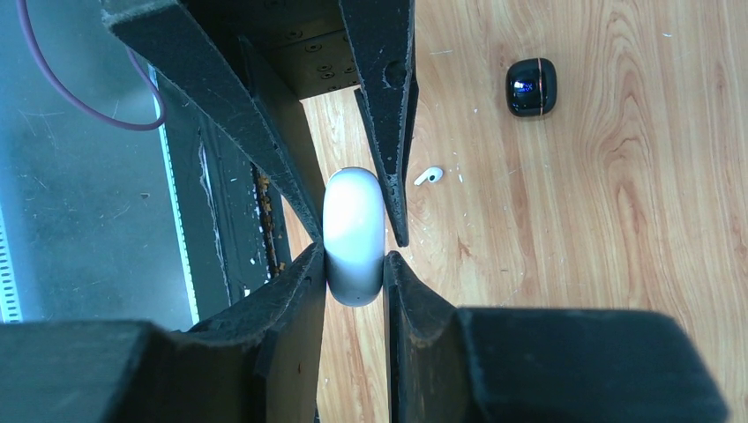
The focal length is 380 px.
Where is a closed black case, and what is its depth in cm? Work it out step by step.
Pixel: (531, 86)
Endpoints: (531, 58), (531, 116)
Size in pixels = 116 - 58 = 58 px
Actual size ≈ 5.3 cm
Depth = focal length × actual size / size in pixels = 380 × 5.3 / 58 = 34.7 cm
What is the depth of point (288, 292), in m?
0.10
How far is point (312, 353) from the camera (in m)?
0.11
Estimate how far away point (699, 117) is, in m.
0.33
